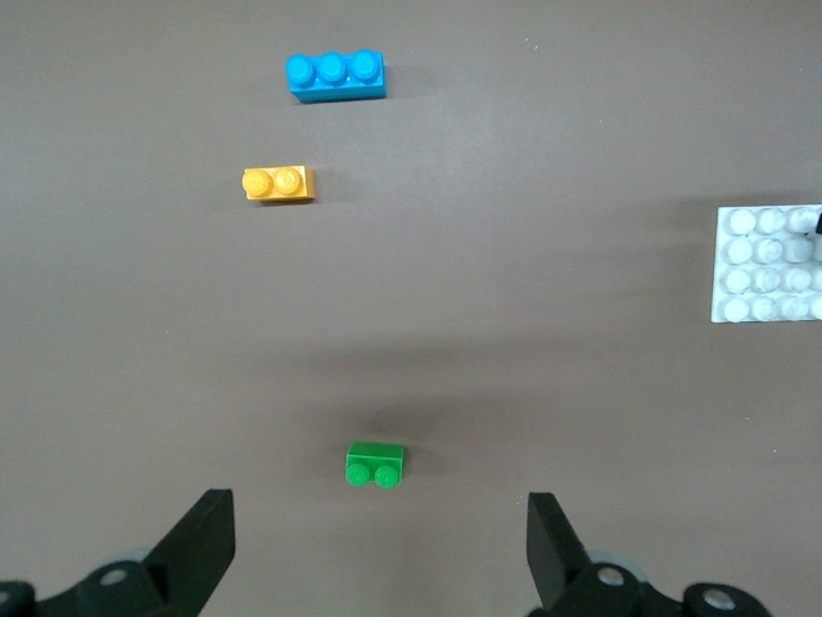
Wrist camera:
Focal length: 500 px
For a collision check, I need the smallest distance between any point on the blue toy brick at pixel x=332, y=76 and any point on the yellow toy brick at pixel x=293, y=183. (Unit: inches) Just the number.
2.6

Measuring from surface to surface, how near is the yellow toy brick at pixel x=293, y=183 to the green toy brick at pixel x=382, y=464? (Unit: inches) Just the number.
11.0

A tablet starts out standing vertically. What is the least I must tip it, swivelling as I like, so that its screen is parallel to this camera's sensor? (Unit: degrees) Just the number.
81

